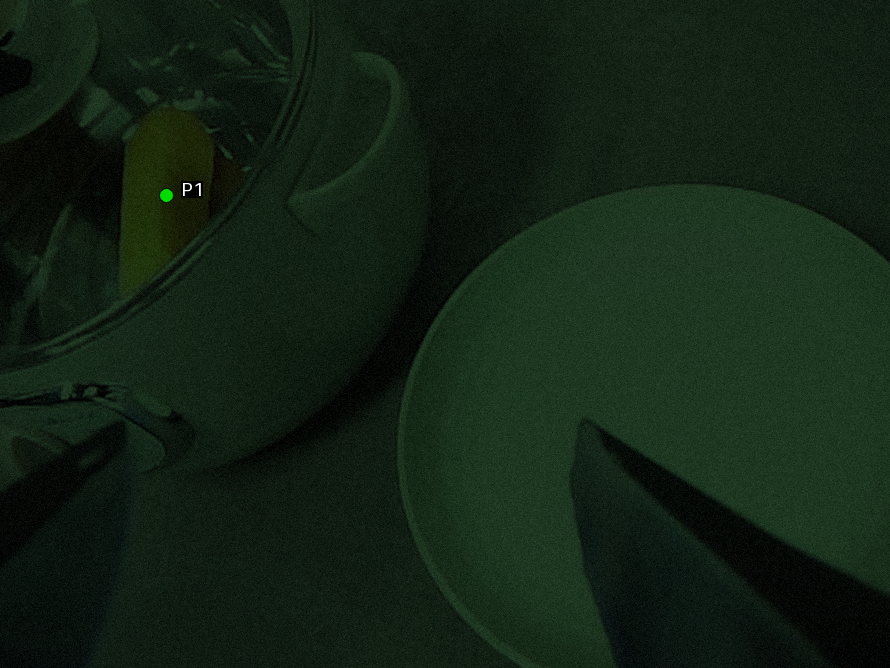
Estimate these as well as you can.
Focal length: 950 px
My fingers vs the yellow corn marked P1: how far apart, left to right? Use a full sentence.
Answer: I need to move sideways to line up with the yellow corn marked P1, and the move is 0.09 meters to the left.
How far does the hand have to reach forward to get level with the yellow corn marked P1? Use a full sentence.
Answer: Moving straight along its axis, the tool tip reaches the level of the yellow corn marked P1 after 0.30 meters.
